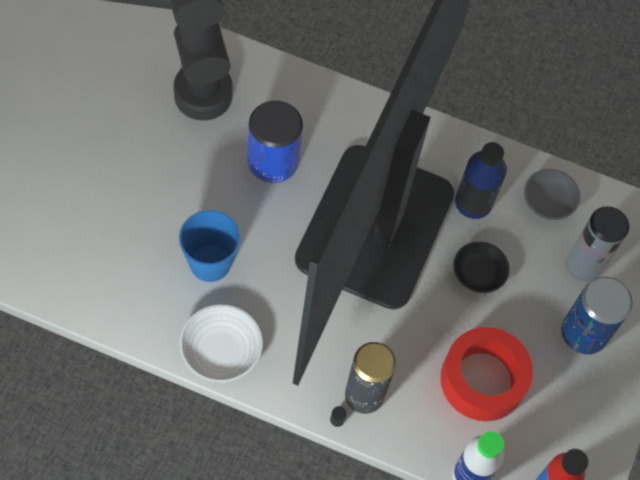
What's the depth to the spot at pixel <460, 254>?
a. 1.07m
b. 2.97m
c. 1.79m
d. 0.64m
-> c.
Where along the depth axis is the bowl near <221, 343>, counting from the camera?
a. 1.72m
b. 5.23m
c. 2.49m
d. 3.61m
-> a.
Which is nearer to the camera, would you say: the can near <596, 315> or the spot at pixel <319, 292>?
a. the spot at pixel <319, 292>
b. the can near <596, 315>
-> a.
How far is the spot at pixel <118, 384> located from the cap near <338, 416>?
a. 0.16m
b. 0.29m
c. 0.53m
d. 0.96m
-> d.
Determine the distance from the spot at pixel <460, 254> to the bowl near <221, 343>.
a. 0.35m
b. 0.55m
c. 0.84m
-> a.
